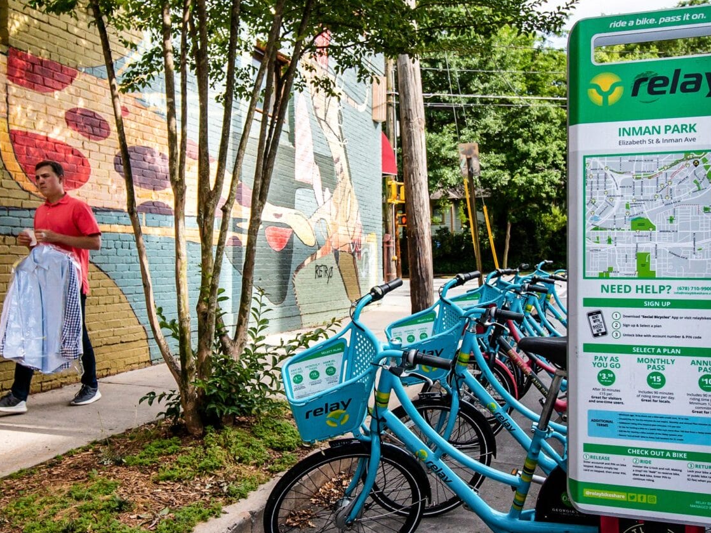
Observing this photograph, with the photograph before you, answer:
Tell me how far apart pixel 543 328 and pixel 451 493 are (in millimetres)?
2756

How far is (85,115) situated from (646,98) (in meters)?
5.78

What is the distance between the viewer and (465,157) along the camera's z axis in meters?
11.7

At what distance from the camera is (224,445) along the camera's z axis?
14.1 feet

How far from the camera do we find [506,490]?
423 centimetres

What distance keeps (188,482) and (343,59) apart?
12.0 ft

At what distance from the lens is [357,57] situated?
19.8 feet

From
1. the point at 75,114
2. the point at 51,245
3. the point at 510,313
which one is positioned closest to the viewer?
the point at 510,313

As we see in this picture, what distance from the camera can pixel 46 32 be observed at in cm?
624

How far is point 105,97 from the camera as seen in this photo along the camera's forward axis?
6.97m

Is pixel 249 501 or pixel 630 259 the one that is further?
pixel 249 501

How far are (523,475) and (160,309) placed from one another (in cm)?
275

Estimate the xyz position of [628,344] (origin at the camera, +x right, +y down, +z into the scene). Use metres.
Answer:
(0.94, 0.27, 2.34)

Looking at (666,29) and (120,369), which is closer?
(666,29)

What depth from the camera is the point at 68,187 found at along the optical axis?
21.0ft

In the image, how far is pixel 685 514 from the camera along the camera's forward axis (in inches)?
90.8

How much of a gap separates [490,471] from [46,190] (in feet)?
13.3

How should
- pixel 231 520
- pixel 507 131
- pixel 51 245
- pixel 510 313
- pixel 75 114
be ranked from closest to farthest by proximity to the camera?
pixel 231 520
pixel 510 313
pixel 51 245
pixel 75 114
pixel 507 131

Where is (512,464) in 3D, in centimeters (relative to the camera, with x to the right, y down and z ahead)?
(110, 139, 474)

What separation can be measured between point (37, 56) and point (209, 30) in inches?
77.8

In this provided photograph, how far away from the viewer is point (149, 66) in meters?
5.34

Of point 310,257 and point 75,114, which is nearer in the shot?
point 75,114

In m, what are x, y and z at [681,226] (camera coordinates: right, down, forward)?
(1.09, -0.13, 2.29)
